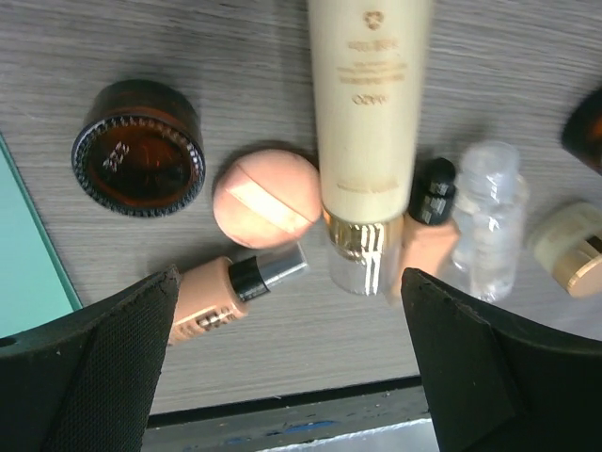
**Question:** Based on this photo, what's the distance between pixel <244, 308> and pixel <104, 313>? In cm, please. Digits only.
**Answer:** 11.3

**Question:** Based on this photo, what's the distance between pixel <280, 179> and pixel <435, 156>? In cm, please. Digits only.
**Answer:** 9.3

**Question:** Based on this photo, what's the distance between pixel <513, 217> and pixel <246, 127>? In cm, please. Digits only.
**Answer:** 15.0

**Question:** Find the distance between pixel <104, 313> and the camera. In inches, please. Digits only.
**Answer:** 3.8

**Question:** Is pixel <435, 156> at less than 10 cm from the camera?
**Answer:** no

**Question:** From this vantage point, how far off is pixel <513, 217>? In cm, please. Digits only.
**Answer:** 20.1

